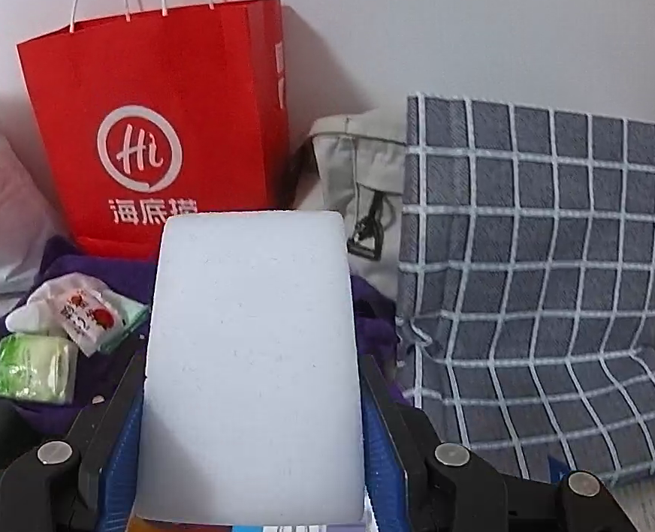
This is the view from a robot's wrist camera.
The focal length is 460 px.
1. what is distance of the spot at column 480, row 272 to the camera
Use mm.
347
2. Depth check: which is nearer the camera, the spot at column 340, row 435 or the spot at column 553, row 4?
spot at column 340, row 435
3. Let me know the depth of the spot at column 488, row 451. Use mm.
296
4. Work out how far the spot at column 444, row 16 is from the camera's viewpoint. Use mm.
404
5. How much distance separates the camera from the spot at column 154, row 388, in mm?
98
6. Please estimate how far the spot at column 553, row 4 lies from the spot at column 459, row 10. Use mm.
108
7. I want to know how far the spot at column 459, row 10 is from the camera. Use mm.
399
